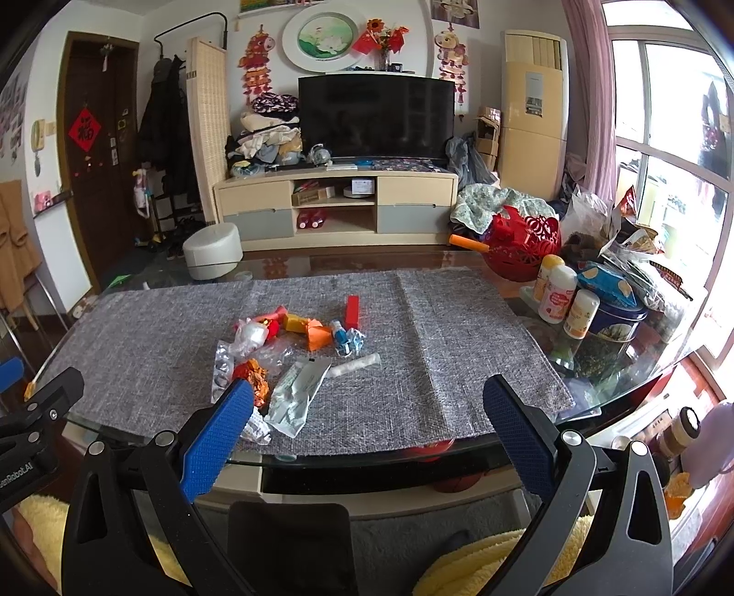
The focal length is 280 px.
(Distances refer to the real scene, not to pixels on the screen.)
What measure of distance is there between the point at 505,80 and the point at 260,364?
2158 mm

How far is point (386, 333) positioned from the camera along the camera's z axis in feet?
1.446

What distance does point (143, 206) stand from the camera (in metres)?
1.649

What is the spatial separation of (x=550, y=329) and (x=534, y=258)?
0.152 m

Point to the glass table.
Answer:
[458, 453]

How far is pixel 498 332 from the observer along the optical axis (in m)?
0.436

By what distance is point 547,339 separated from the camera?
0.419m

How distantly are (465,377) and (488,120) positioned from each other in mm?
1859

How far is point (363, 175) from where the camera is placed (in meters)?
1.516

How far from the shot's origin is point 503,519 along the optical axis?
1.465 ft

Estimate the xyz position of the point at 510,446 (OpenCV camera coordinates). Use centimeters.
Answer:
(4.9, 4.9, 7.7)

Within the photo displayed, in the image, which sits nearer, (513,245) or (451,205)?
(513,245)

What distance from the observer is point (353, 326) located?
43.6 centimetres

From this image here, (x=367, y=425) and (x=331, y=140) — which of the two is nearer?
(x=367, y=425)

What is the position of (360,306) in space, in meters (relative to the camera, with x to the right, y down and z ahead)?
(-0.010, 0.008, 0.506)

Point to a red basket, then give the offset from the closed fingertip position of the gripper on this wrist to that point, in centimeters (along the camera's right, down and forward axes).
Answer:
(523, 247), offset (32.0, -14.6, 37.8)

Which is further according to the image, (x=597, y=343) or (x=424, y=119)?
(x=424, y=119)

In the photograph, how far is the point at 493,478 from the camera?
484mm

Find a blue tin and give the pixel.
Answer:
(615, 321)

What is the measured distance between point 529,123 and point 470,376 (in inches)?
74.58

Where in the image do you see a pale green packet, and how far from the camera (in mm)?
(298, 394), 334 mm
